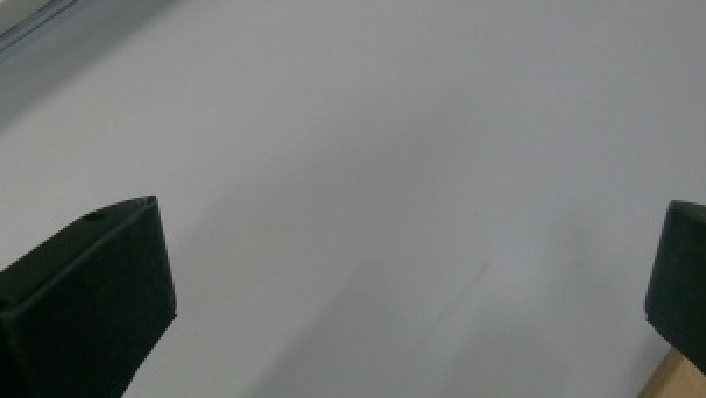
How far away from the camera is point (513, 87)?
0.524 feet

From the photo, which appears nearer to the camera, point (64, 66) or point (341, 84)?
point (341, 84)

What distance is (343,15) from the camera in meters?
0.19

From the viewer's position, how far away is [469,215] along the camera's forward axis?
138 mm

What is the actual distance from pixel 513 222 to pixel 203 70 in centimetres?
12.2

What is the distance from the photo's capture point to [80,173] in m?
0.17

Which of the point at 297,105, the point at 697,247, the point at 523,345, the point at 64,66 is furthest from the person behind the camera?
the point at 64,66

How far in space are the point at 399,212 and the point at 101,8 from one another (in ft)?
0.53

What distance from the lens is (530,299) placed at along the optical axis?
4.83 inches

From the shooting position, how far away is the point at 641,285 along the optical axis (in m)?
0.12

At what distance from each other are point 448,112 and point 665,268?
0.294 feet

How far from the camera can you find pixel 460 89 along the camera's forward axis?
0.534 feet

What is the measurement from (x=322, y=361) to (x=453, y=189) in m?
0.06

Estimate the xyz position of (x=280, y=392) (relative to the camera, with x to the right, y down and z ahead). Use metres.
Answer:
(-0.017, 0.047, 0.121)

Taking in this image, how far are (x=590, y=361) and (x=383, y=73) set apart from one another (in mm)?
109

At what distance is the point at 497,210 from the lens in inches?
5.41

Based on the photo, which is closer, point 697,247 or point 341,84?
point 697,247

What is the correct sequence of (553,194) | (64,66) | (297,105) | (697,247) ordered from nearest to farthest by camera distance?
(697,247) < (553,194) < (297,105) < (64,66)

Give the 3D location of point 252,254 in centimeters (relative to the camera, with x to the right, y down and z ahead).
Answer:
(-2.8, 1.6, 14.3)

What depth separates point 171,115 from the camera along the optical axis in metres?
0.18

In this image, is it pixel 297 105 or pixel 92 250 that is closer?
pixel 92 250

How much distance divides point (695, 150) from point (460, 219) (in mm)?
69

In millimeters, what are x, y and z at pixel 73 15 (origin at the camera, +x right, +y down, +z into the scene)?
(-115, -76, 218)
